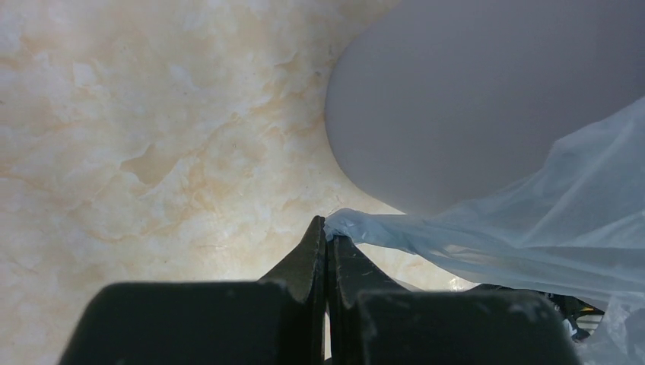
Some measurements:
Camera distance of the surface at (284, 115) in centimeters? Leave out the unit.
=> 30.2
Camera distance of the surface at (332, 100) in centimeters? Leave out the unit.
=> 30.0
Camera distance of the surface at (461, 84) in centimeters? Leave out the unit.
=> 16.7
